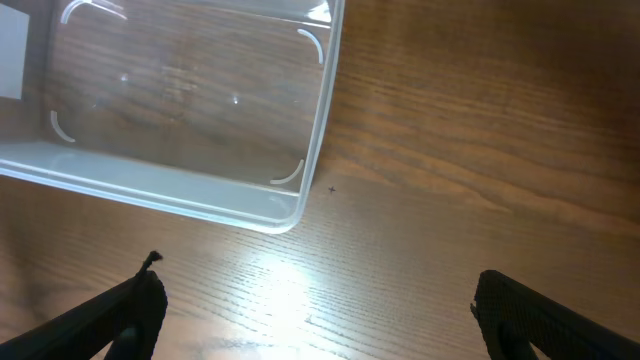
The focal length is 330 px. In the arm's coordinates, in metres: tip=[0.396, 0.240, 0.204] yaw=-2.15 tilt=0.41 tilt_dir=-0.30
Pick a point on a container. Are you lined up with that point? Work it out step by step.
Container: at (165, 94)
Where the gripper would land: (345, 207)
Error right in the picture ≈ -0.178 m
Error up in the picture ≈ 0.110 m
Picture right, in the arm's axes = (cos(yaw), sin(yaw)) = (cos(-2.15), sin(-2.15)) = (-0.547, -0.837)
Picture up, in the arm's axes = (-sin(yaw), cos(yaw)) = (0.837, -0.547)
Move = error right · picture right + error up · picture up = -0.178 · (-0.547, -0.837) + 0.110 · (0.837, -0.547) = (0.189, 0.089) m
New position = tip + move = (0.396, 0.240) + (0.189, 0.089) = (0.585, 0.329) m
Length of the move = √(0.189² + 0.089²) = 0.209 m
Lined up (within 0.02 m)? 0.209 ≥ 0.02, so no
